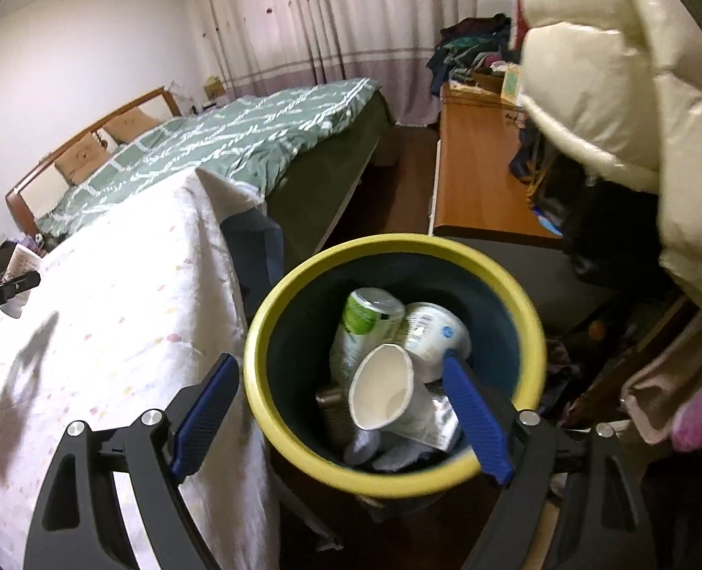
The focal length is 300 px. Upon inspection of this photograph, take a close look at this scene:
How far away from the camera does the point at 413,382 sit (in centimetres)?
23.7

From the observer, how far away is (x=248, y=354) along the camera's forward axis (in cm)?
21.4

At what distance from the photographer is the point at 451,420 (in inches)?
10.51

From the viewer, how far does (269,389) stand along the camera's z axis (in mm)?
207

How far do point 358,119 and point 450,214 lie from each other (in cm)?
110.5

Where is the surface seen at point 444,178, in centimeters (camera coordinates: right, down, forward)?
(21.0, -23.7, 60.5)

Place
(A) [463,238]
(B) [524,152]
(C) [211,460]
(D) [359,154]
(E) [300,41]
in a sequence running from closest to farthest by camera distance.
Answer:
1. (C) [211,460]
2. (A) [463,238]
3. (B) [524,152]
4. (D) [359,154]
5. (E) [300,41]

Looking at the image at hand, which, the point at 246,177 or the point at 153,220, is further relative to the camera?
the point at 246,177

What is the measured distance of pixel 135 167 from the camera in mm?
1382

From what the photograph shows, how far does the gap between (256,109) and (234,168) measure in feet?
3.542

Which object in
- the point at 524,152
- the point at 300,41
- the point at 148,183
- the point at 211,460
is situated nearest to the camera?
the point at 211,460

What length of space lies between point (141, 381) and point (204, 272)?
0.130 metres

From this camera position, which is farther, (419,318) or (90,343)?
(419,318)

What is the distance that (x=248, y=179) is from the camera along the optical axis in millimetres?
729

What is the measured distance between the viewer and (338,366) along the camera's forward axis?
0.986ft

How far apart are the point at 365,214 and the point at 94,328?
1.537 m

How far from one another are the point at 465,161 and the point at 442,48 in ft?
5.207

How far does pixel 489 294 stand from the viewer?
0.817 feet

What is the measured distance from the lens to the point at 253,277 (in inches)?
21.82

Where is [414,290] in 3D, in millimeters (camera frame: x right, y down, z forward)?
(67, 6, 307)

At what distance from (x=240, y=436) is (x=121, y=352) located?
0.377 feet

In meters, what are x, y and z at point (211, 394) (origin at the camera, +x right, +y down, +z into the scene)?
(-0.046, 0.037, 0.085)

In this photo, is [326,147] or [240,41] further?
[240,41]
